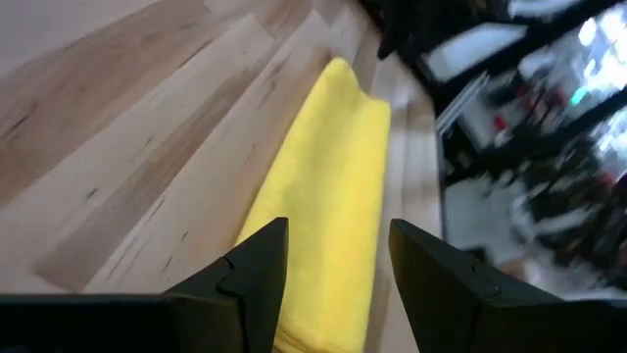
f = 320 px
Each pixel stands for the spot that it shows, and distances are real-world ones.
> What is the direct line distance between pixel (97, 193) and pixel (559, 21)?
About 72 centimetres.
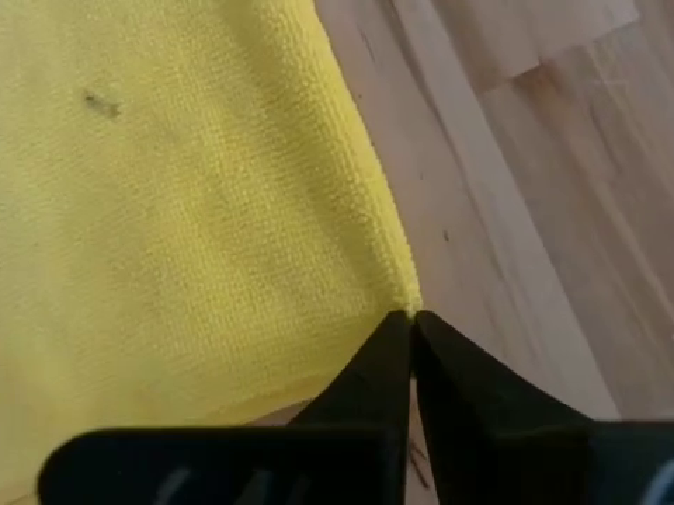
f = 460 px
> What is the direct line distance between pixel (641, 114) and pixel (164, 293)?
About 13 centimetres.
